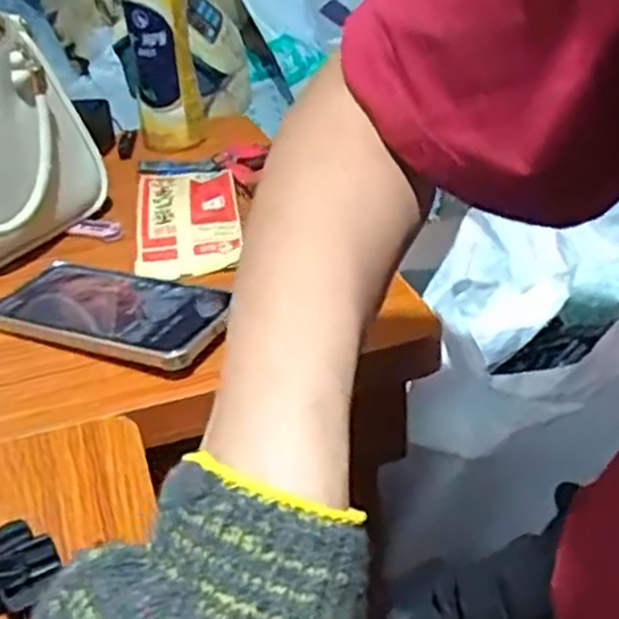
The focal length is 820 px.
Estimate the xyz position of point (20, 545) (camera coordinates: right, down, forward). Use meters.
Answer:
(-0.131, 0.107, 0.370)

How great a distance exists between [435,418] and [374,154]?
28.8cm

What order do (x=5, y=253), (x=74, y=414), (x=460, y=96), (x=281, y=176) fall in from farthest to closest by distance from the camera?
(x=5, y=253) > (x=74, y=414) > (x=281, y=176) > (x=460, y=96)

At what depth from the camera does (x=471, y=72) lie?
273 mm

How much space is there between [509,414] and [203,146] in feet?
1.517

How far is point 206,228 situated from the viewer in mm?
627

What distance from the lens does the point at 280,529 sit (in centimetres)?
22.1

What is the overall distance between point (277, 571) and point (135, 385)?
0.953 feet

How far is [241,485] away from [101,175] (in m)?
0.507

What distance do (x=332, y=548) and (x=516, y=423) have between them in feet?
1.011

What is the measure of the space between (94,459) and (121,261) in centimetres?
24.6

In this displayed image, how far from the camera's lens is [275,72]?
79.70 inches

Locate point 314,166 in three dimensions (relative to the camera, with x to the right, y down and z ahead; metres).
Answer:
(0.002, -0.054, 0.308)

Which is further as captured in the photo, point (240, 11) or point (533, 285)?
point (240, 11)

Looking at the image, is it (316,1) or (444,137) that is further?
(316,1)

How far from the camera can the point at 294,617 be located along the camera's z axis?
215 millimetres

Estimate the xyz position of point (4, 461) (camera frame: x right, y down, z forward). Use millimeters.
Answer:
(-163, 81, 433)

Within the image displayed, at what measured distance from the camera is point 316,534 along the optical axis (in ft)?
0.731

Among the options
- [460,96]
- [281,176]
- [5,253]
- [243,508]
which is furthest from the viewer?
[5,253]

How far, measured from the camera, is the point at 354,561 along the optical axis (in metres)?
0.227

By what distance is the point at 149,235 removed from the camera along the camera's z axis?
0.625 m

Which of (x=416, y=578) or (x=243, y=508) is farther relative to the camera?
(x=416, y=578)

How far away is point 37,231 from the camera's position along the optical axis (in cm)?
63.8
